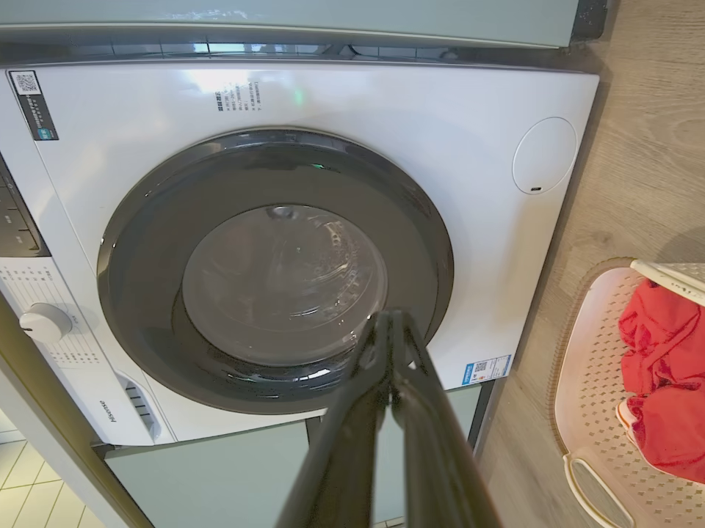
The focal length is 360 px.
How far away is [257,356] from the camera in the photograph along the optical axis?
620mm

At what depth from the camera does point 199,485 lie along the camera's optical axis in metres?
0.768

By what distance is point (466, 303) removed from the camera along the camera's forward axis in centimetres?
64.6

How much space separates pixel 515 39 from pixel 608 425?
533mm

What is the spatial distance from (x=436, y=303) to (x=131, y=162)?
1.497ft

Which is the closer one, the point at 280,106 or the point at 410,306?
the point at 280,106

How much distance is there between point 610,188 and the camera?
1.676 ft

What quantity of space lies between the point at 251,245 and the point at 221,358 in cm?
20.1

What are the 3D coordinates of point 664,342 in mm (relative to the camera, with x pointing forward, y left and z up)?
(366, -347, -88)

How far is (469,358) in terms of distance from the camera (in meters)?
0.732

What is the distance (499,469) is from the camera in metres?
0.943

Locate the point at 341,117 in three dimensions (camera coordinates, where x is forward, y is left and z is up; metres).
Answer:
(0.447, 0.014, 0.181)

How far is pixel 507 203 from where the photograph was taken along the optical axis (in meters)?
0.552

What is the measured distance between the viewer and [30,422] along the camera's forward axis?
1.826ft

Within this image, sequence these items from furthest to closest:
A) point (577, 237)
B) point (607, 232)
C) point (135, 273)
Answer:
1. point (577, 237)
2. point (607, 232)
3. point (135, 273)

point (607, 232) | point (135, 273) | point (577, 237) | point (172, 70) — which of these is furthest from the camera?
point (577, 237)

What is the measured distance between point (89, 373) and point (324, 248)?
401 mm

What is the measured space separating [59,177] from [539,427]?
0.911m

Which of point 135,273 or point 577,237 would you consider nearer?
point 135,273

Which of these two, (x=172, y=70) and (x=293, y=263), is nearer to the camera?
(x=172, y=70)

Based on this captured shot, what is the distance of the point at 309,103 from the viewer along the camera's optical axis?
0.434m

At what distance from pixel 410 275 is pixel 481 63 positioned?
1.021ft

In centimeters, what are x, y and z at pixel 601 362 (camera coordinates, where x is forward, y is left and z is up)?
(45.6, -33.5, -13.4)
